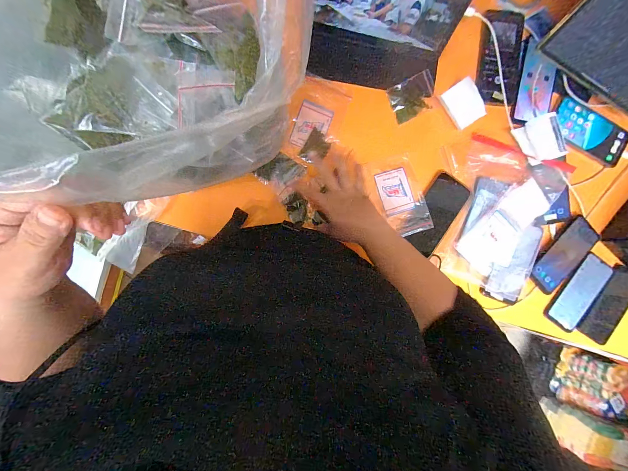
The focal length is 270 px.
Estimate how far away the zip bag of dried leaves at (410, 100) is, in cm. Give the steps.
Edges: (389, 104), (433, 81)
True span across the line of sight ≈ 9.4 cm
Span in the image = √((433 − 389)² + (104 − 81)²) = 50 px
Distance = focal length × true span / span in the image = 270 × 9.4 / 50 = 50.8 cm
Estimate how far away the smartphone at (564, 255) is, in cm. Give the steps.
Edges: (590, 225), (539, 286)
True span across the line of sight ≈ 16.3 cm
Span in the image = √((590 − 539)² + (286 − 225)²) = 80 px
Distance = focal length × true span / span in the image = 270 × 16.3 / 80 = 55.0 cm
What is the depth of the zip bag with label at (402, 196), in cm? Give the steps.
Edges: (382, 161), (413, 234)
True span across the line of sight ≈ 15.4 cm
Span in the image = √((413 − 382)² + (234 − 161)²) = 79 px
Distance = focal length × true span / span in the image = 270 × 15.4 / 79 = 52.6 cm
